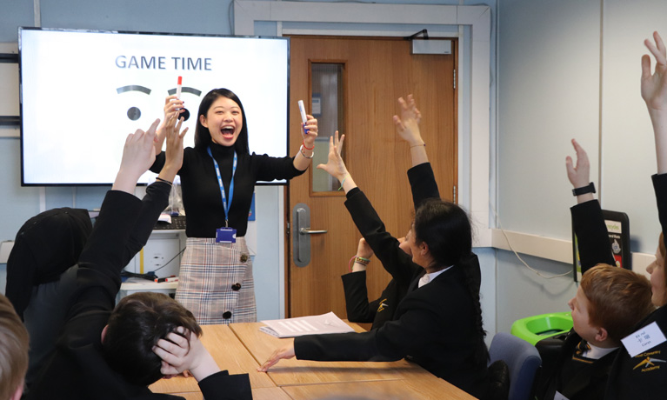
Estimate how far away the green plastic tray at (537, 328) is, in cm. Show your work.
Endpoints: (511, 334), (572, 319)
Real span: about 31.8 cm
Apparent span = sqrt((572 - 511)^2 + (334 - 319)^2) = 63 px
Focal length: about 640 px
Depth = focal length * real span / apparent span = 640 * 31.8 / 63 = 323.0 cm
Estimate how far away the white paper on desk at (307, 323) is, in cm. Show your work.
Endpoints: (260, 330), (345, 322)
Real span: about 32.9 cm
Apparent span = sqrt((345 - 260)^2 + (330 - 322)^2) = 85 px
Depth = focal length * real span / apparent span = 640 * 32.9 / 85 = 247.7 cm
